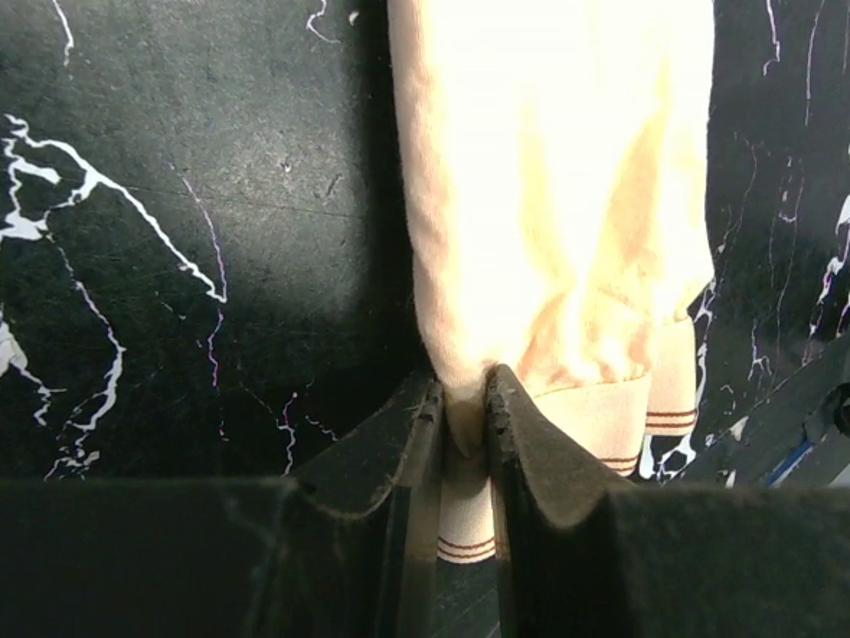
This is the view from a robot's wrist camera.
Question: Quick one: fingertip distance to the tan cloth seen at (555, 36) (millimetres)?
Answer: Around 77 mm, I'd say.

